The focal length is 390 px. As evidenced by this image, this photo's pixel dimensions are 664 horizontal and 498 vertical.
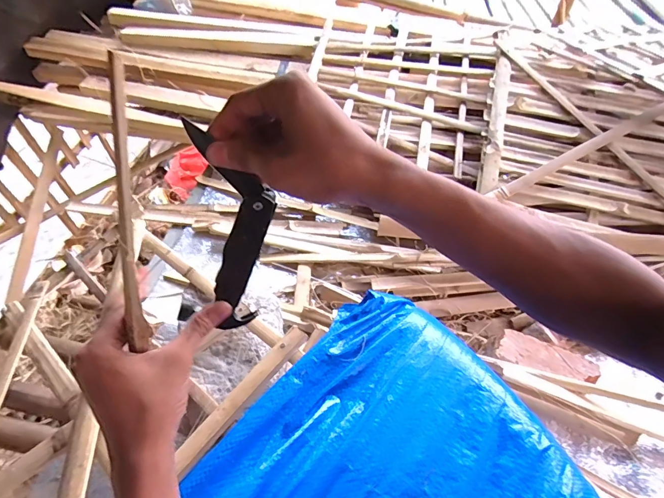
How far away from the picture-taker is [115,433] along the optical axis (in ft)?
0.922

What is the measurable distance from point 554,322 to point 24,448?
72.1 cm

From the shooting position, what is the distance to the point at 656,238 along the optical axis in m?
0.671

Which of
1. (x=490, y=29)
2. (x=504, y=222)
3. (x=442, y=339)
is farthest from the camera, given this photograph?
(x=490, y=29)

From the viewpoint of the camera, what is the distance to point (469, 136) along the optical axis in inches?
32.95

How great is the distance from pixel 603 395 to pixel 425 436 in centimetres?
33.3

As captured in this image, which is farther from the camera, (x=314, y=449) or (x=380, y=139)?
(x=380, y=139)

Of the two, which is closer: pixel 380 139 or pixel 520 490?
pixel 520 490

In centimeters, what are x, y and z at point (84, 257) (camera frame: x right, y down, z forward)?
(-44.5, 1.5, 71.1)

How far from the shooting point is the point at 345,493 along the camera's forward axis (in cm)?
36.8

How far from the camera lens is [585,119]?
2.693ft

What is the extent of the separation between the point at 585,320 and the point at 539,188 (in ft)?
1.767

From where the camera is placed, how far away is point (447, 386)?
460 mm

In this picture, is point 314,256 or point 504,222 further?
point 314,256

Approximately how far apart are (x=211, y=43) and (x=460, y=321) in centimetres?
93.8

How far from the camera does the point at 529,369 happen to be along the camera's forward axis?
1.933 feet

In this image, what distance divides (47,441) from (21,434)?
0.394 feet

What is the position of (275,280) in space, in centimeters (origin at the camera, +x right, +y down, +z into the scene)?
(-11.0, 6.2, 76.9)

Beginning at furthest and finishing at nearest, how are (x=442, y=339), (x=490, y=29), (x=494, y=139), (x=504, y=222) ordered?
1. (x=490, y=29)
2. (x=494, y=139)
3. (x=442, y=339)
4. (x=504, y=222)

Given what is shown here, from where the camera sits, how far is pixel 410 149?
0.822 metres

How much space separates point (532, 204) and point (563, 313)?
20.53 inches

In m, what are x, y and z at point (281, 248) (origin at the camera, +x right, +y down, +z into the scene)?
(-0.105, 0.000, 0.818)

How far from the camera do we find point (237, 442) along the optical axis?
39.1 centimetres
